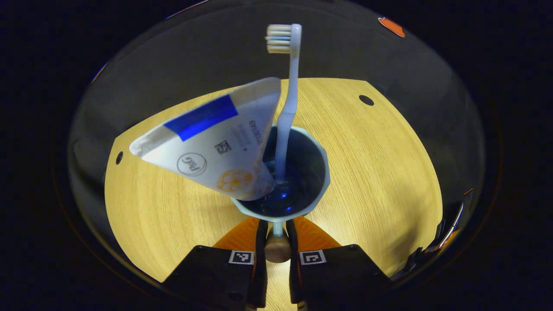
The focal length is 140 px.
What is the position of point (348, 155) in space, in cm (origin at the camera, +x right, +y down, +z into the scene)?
(16.6, -0.6, 28.5)

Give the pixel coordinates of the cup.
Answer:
(283, 172)

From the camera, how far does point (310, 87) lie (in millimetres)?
377

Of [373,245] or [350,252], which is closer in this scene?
[350,252]

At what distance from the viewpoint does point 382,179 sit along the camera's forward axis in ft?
0.845

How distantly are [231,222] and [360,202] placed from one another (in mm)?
264

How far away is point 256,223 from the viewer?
0.355 feet

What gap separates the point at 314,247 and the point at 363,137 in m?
0.335

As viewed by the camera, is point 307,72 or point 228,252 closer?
point 228,252

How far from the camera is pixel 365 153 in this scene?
0.287 metres

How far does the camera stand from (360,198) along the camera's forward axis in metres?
0.242

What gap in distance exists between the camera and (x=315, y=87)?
1.238 feet

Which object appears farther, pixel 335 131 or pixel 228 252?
pixel 335 131

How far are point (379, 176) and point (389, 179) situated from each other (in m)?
0.038

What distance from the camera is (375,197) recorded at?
0.241 m

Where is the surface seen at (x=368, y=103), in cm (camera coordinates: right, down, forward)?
(32.1, -21.8, 36.5)

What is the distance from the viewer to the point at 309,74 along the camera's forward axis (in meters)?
0.370

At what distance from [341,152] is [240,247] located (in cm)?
28.8
